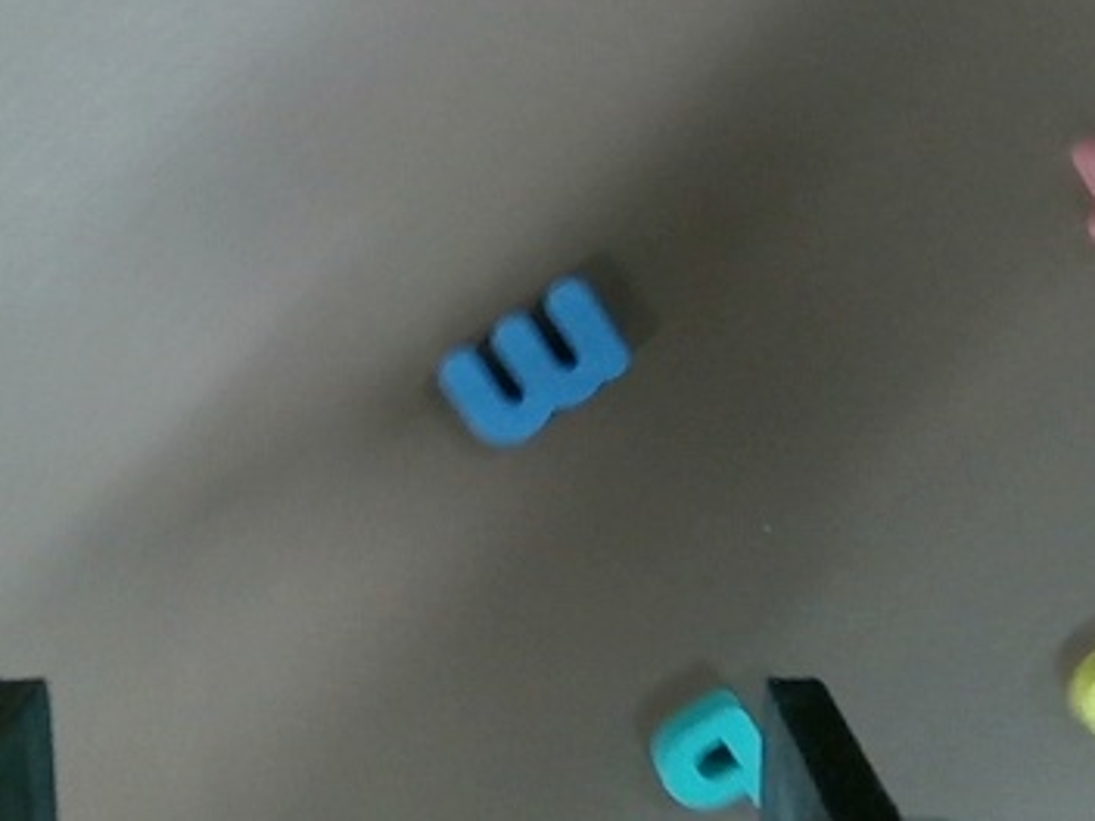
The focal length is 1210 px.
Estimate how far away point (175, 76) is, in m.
0.245
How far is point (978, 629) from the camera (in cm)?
28.8
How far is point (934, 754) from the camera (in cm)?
29.2
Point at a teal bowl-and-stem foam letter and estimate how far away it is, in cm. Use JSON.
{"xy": [707, 747], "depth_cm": 28.2}
